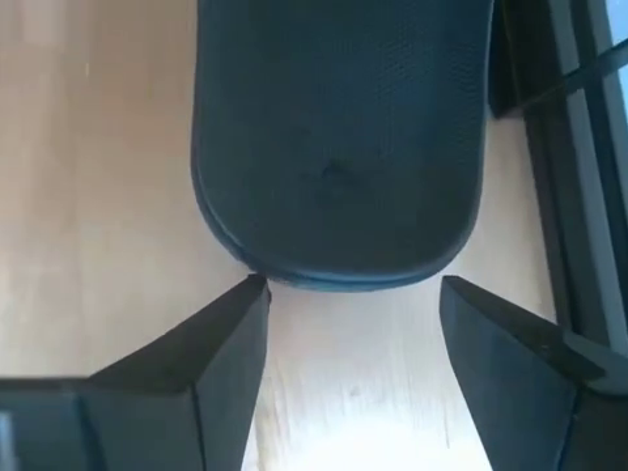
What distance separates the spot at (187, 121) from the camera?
Around 13.8 cm

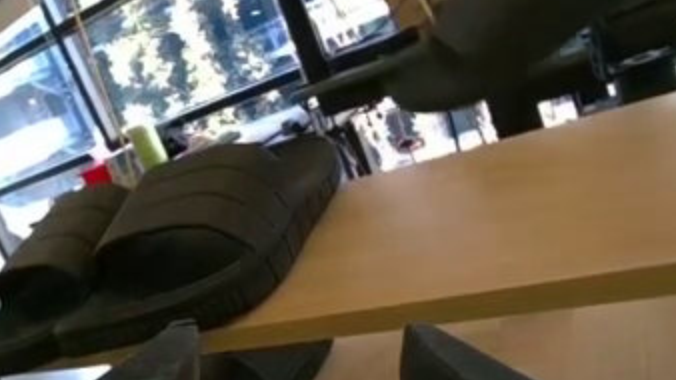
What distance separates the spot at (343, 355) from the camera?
Around 53.6 cm

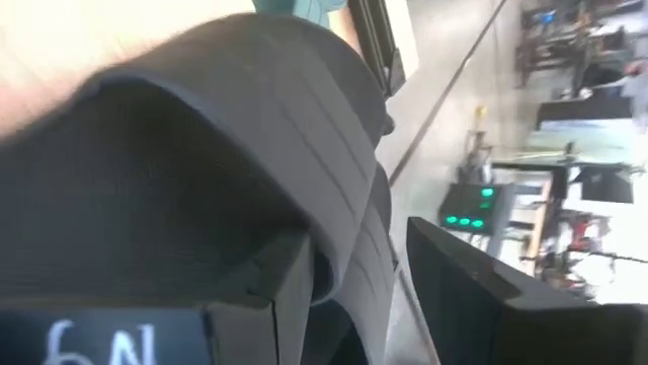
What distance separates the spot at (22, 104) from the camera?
Around 10.8 cm

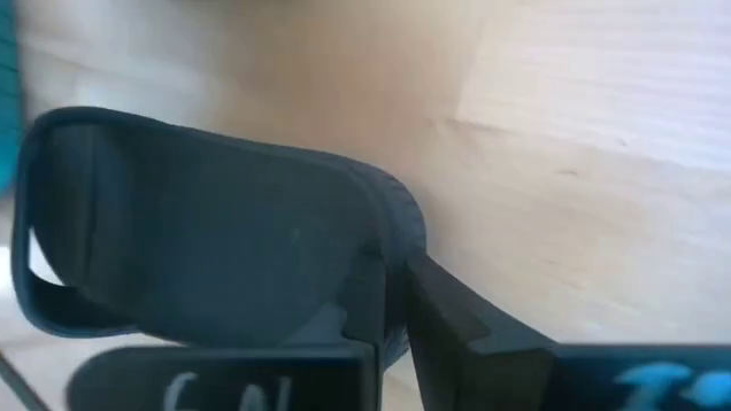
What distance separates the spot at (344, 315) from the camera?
Around 6.7 cm

